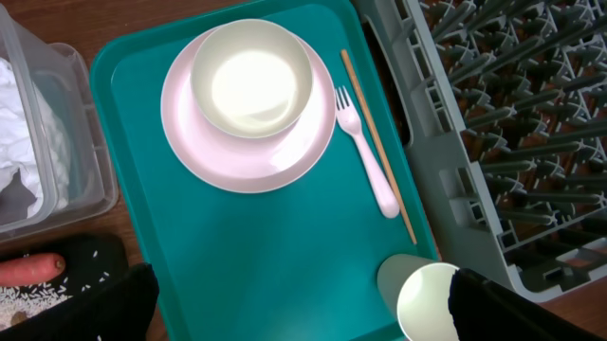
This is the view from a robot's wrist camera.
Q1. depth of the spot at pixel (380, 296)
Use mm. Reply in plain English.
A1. Seen from the camera, the spot at pixel (380, 296) lies at a depth of 351 mm.

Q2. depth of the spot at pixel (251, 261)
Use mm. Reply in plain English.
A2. Seen from the camera, the spot at pixel (251, 261) lies at a depth of 342 mm.

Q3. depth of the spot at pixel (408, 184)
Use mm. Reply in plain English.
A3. Seen from the camera, the spot at pixel (408, 184) lies at a depth of 348 mm.

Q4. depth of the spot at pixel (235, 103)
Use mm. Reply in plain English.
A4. Seen from the camera, the spot at pixel (235, 103) lies at a depth of 342 mm.

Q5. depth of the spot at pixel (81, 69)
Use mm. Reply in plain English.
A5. Seen from the camera, the spot at pixel (81, 69) lies at a depth of 330 mm.

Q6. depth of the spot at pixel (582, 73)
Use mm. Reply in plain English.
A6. Seen from the camera, the spot at pixel (582, 73) lies at a depth of 368 mm.

